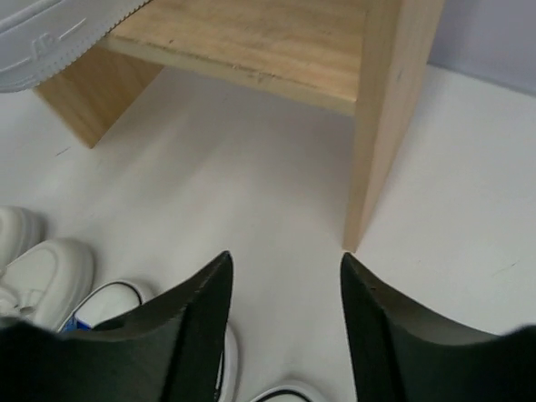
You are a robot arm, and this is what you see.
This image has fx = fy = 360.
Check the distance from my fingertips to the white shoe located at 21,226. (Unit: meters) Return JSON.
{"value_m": 0.394}
